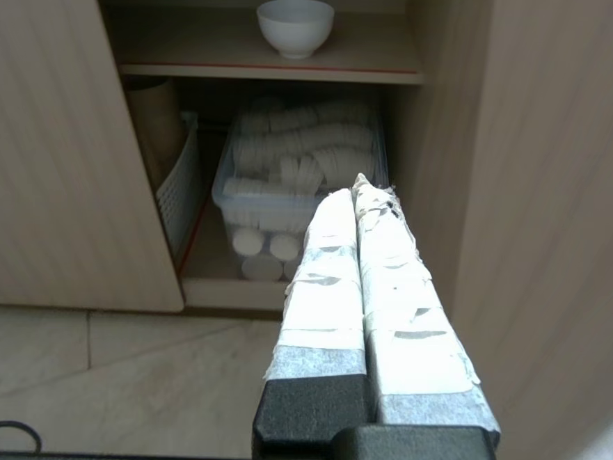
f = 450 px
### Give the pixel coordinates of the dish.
(295, 26)

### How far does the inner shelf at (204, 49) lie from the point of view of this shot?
The range from the camera to the inner shelf at (204, 49) is 70.0 centimeters.

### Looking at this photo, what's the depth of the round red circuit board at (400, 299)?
I don't see any round red circuit board in this image.

